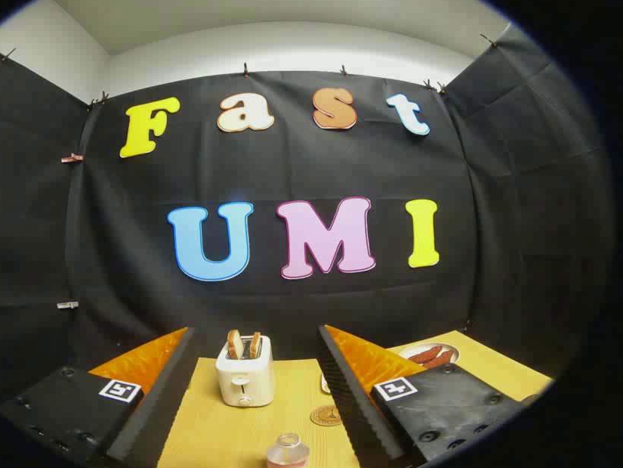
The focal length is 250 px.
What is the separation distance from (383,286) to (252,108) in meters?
0.962

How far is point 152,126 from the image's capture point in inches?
31.10

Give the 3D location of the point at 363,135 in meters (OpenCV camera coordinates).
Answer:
(0.236, -0.464, 0.953)

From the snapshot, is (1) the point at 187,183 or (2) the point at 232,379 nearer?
(2) the point at 232,379

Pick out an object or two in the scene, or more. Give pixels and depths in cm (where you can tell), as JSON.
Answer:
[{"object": "toaster", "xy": [244, 373], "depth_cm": 43.0}, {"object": "coaster", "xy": [326, 415]}, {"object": "small bottle", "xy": [287, 456]}]

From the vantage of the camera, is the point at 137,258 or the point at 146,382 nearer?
the point at 146,382

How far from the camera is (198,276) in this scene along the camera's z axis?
757mm

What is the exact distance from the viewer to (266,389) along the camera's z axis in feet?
1.447

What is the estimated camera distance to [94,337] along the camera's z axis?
0.623m

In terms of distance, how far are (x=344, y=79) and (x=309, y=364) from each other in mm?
1367

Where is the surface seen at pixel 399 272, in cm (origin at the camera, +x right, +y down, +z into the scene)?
(34.5, 16.9, 91.1)

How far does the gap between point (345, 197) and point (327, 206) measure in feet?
0.265

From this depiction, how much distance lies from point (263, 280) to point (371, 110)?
0.962 m

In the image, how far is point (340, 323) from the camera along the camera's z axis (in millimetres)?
841

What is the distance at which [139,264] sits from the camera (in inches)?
27.88

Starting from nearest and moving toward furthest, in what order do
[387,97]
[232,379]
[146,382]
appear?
[146,382], [232,379], [387,97]

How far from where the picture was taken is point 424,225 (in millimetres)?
959

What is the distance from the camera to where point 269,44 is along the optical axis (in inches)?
39.31
